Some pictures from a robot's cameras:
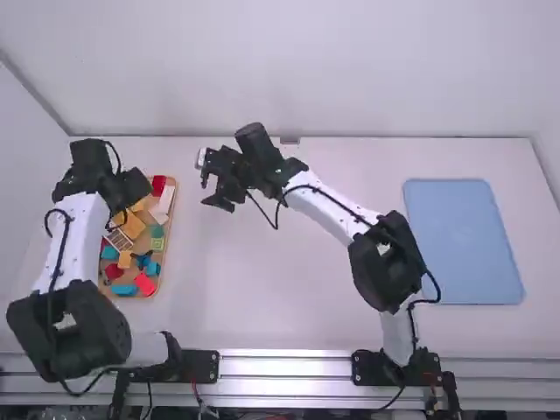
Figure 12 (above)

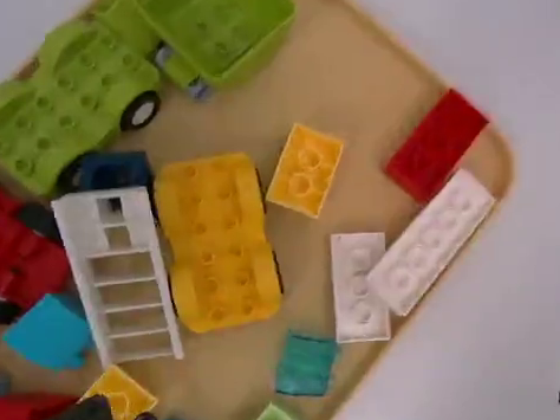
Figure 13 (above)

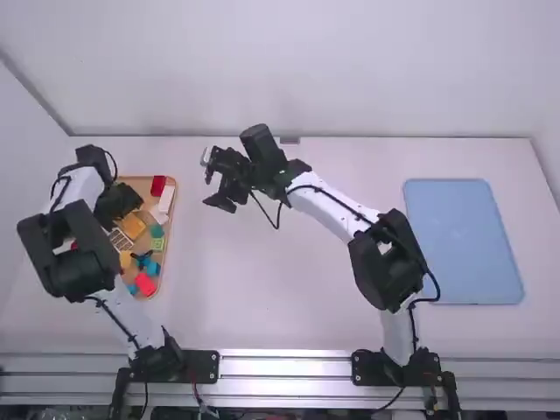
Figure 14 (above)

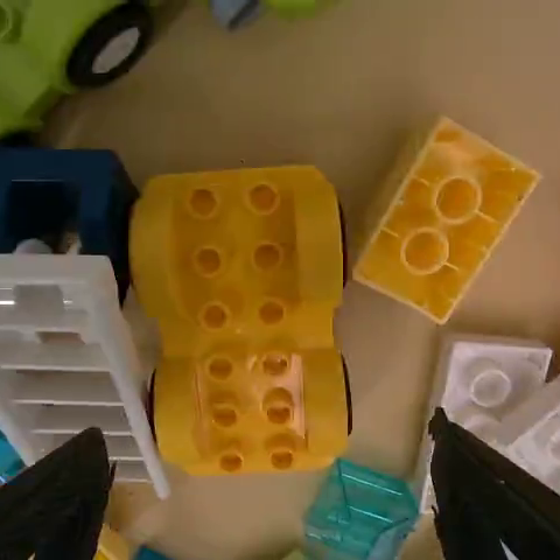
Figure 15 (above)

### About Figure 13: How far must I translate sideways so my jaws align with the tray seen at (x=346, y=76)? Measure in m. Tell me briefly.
It comes to 0.005 m to the right.

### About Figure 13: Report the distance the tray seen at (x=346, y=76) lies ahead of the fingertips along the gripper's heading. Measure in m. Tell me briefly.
Approx. 0.246 m.

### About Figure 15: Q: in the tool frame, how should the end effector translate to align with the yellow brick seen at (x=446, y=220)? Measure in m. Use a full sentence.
0.048 m to the right and 0.033 m up should do it.

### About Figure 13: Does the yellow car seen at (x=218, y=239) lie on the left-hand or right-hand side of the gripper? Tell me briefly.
Left, I think.

